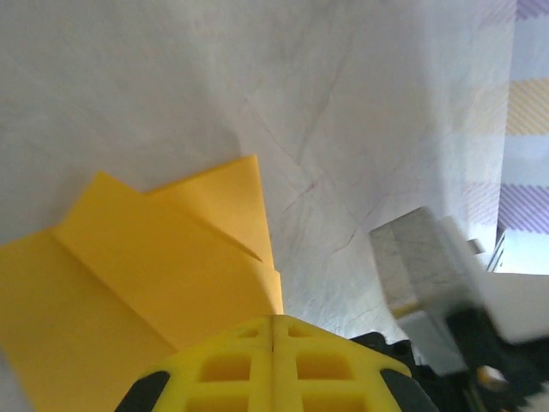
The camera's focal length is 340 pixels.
- depth from camera for point (340,358)
In cm, please.
- 7.0 centimeters, roughly.
- Estimate the camera's range to point (446,352). In cm, please.
- 9.8 centimeters or so.
- Camera distance of point (75,332)? In cm, please.
- 9.5 centimeters.
- Measured from the camera, is point (180,130) farther than point (432,62)?
- no
- Point (205,145) closer than 6 centimeters to the lens?
- no
- need distance point (334,223) to point (340,358)
In cm, please.
- Roughly 12.1 centimeters.
